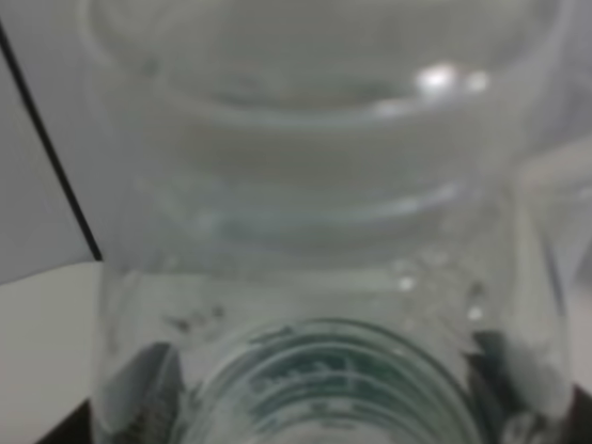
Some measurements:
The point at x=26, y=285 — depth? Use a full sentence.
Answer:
The camera sees the point at x=26, y=285 at a depth of 12.1in.
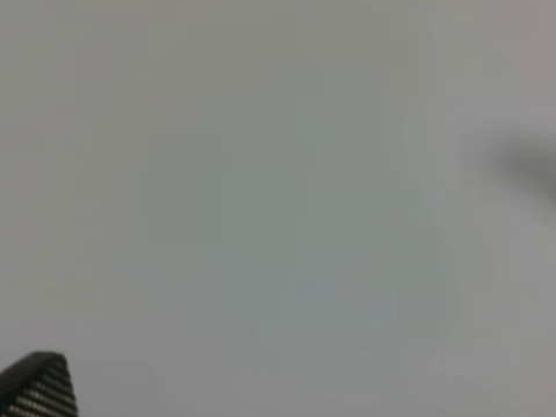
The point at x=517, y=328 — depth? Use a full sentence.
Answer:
The camera sees the point at x=517, y=328 at a depth of 14.1in.
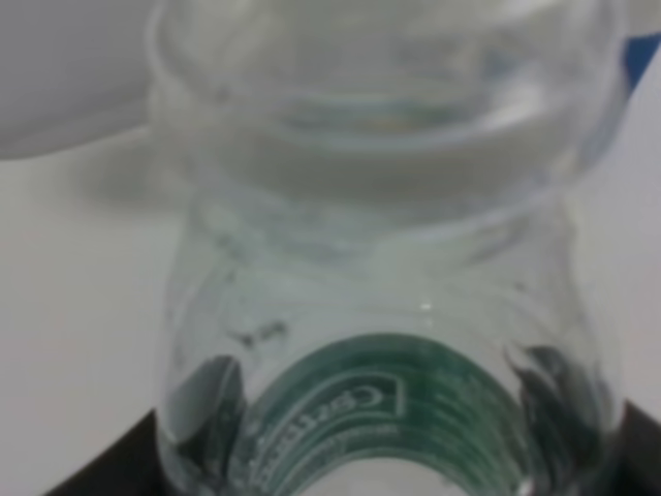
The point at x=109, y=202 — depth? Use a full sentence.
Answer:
The camera sees the point at x=109, y=202 at a depth of 10.6in.
